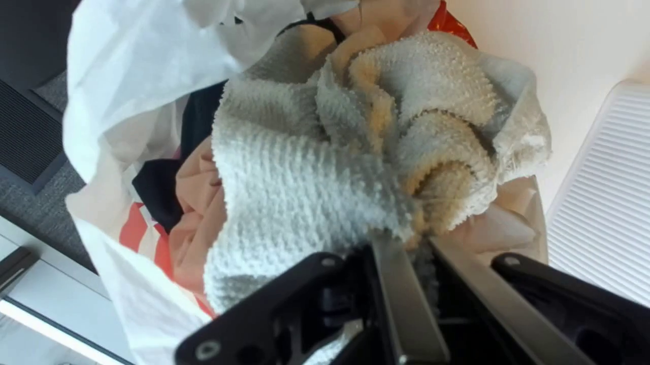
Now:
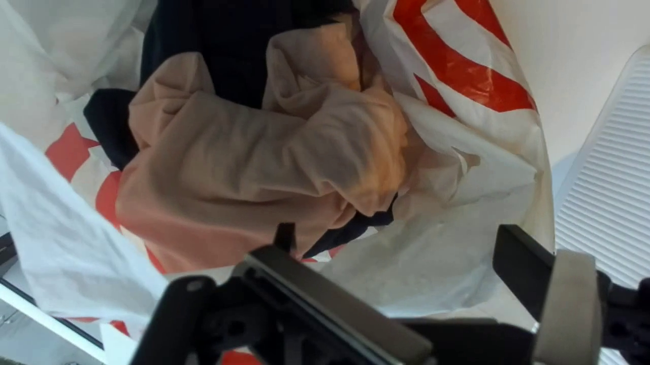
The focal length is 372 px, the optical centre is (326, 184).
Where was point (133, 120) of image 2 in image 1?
[180, 189]
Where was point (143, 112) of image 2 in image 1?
[190, 183]
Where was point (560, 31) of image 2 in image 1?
[549, 69]
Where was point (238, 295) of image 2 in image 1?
on the gripper
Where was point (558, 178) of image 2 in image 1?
[551, 197]
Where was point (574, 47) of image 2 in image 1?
[561, 82]
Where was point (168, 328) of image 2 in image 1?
on the gripper
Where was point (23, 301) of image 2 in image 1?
[37, 319]
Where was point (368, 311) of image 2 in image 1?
on the gripper
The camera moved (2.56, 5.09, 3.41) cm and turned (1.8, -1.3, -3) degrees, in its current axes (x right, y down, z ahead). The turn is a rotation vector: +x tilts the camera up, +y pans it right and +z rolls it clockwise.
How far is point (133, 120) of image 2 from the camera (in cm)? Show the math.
In image 1: (180, 189)
Lens distortion: small
Without the rotation = (180, 189) rotated by (-1.8, 1.3, 3) degrees = (189, 193)
Parallax in y = 193 − 120 = 73 px
Pixels from centre = 193 − 184 = 9 px
Depth = (focal length × move down − pixels from centre × move ahead) / parallax = (372 × 5.09 − 9 × 3.41) / 73 = (1893.48 − 30.69) / 73 = 1862.79 / 73 = 25.5 cm
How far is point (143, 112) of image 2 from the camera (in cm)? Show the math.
In image 1: (190, 183)
Lens distortion: small
Without the rotation = (190, 183) rotated by (-1.8, 1.3, 3) degrees = (199, 188)
Parallax in y = 188 − 112 = 76 px
Pixels from centre = 188 − 184 = 4 px
Depth = (focal length × move down − pixels from centre × move ahead) / parallax = (372 × 5.09 − 4 × 3.41) / 76 = (1893.48 − 13.64) / 76 = 1879.84 / 76 = 24.7 cm
